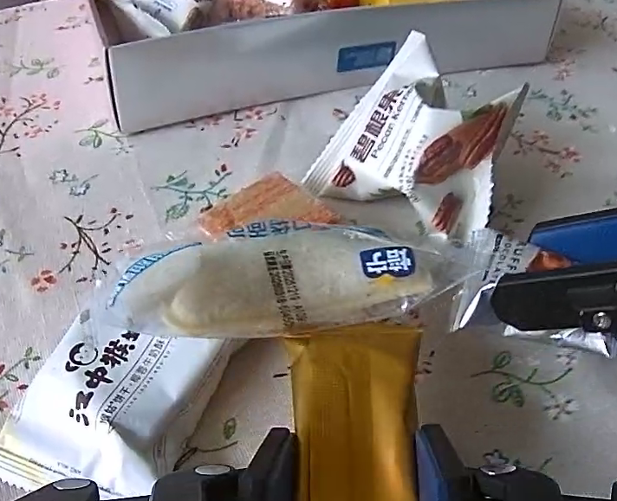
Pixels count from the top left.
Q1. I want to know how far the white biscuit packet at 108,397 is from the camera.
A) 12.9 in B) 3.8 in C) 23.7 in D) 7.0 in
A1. D)

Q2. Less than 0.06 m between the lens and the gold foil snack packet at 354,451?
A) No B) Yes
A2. A)

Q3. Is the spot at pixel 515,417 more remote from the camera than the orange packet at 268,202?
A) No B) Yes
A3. A)

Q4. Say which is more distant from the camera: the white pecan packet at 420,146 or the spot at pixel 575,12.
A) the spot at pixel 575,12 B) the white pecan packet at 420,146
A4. A)

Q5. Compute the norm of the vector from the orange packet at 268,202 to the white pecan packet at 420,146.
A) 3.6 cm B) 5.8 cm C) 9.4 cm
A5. B)

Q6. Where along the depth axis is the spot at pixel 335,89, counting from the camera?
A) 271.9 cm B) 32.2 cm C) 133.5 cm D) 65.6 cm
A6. B)

